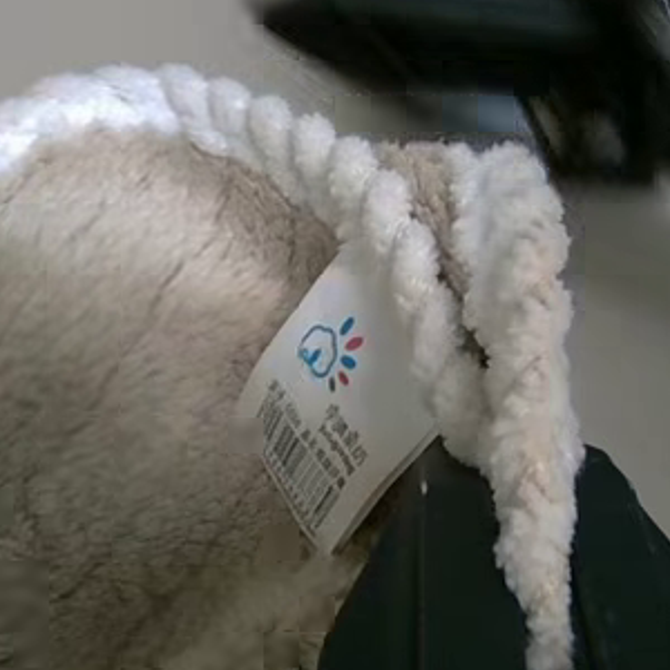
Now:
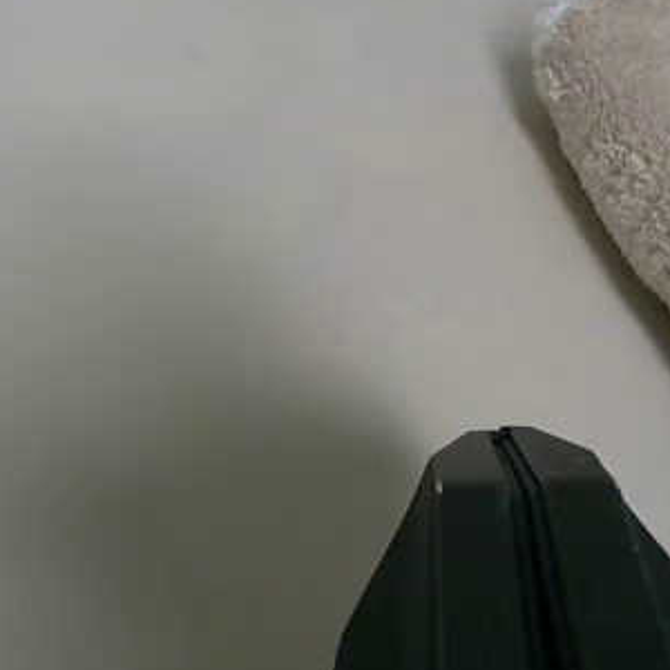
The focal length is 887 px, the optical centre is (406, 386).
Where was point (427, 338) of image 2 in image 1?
out of view
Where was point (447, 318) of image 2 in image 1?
out of view
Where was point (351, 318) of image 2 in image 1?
out of view
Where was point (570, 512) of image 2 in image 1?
on the gripper
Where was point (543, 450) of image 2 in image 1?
on the gripper
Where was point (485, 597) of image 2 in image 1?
on the gripper
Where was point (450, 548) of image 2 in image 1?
on the gripper
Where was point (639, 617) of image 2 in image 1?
on the gripper
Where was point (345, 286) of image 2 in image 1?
out of view
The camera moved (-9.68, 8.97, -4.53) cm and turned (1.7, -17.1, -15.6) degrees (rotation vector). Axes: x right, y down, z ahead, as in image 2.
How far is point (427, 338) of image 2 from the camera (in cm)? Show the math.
In image 1: out of view, so can't triangulate
Estimated depth: about 15.3 cm
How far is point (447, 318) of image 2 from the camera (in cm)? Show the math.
In image 1: out of view, so can't triangulate
Estimated depth: about 15.7 cm
